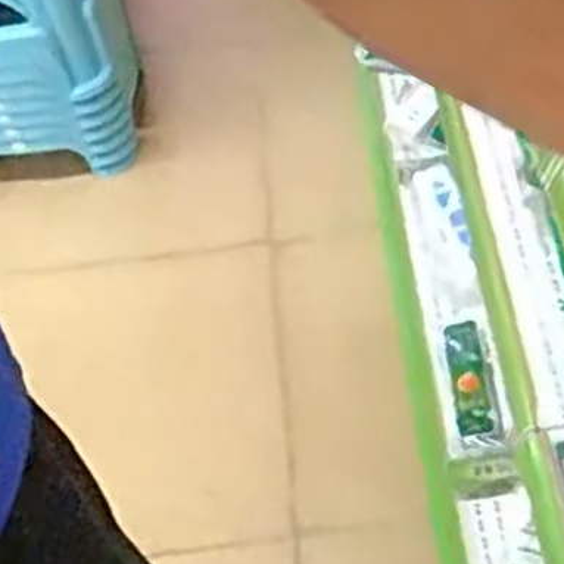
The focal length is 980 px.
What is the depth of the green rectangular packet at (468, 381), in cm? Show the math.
Endpoints: (461, 321), (482, 441)
Real span ≈ 16.5 cm
Span in pixels = √((482 - 461)² + (441 - 321)²) = 122 px
Distance = focal length · real span / span in pixels = 980 · 16.5 / 122 = 132.5 cm
